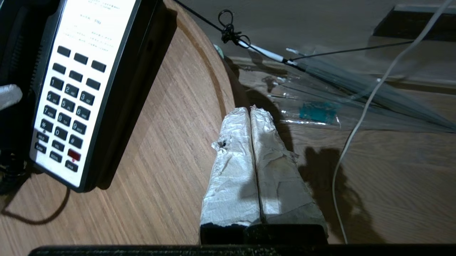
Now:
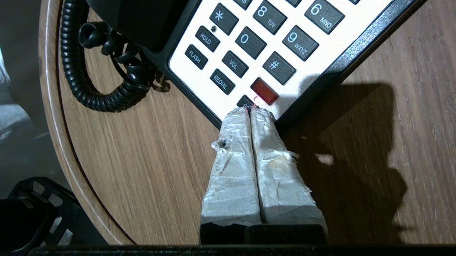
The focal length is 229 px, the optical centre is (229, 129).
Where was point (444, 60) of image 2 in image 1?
[157, 116]
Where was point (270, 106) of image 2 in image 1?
[77, 161]
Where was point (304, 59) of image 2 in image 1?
[83, 134]
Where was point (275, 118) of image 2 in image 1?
[81, 166]
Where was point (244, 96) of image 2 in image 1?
[67, 160]
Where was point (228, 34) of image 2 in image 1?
[50, 132]
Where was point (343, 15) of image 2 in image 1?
[89, 112]
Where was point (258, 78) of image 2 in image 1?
[69, 149]
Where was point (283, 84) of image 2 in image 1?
[80, 148]
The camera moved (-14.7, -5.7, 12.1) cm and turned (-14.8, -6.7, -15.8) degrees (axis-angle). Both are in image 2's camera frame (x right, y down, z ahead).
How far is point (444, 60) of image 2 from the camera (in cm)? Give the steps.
Match in image 1: (157, 116)
Lens distortion: small
With the camera's turn undone = (157, 116) rotated by (14.8, 6.7, 15.8) degrees = (197, 40)
Disparity in x = 197 − 444 = -247 px
Pixels from centre = 197 − 229 = -32 px
Depth = (focal length × move right − pixels from centre × move ahead) / disparity = (229 × (-14.7) − (-32) × 12.1) / (-247) = (-3366.3 − (-387.2)) / (-247) = -2979.1 / (-247) = 12.1 cm
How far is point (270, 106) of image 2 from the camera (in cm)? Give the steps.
Match in image 1: (77, 161)
Lens distortion: small
With the camera's turn undone = (77, 161) rotated by (14.8, 6.7, 15.8) degrees = (115, 65)
Disparity in x = 115 − 270 = -155 px
Pixels from centre = 115 − 229 = -114 px
Depth = (focal length × move right − pixels from centre × move ahead) / disparity = (229 × (-14.7) − (-114) × 12.1) / (-155) = (-3366.3 − (-1379.4)) / (-155) = -1986.9 / (-155) = 12.8 cm
